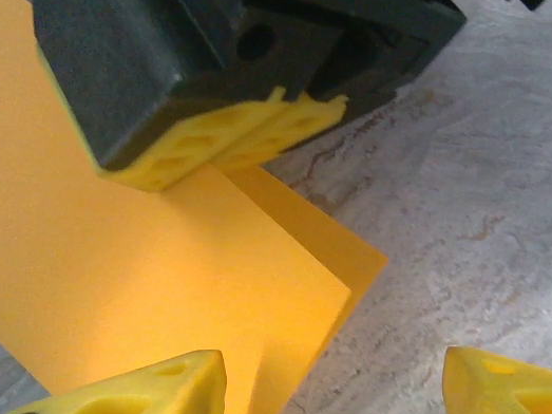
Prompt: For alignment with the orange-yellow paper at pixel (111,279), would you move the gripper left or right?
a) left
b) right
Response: a) left

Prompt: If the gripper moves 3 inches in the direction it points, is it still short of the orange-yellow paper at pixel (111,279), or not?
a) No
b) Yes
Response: a) No

